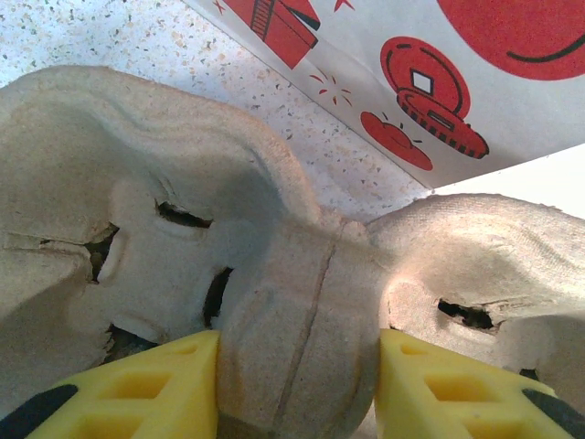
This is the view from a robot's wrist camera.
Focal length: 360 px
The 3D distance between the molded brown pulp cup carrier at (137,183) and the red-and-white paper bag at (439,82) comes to 10cm.
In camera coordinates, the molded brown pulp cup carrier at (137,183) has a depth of 12cm.
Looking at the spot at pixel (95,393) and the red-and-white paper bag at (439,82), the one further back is the red-and-white paper bag at (439,82).
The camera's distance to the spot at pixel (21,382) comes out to 10cm.
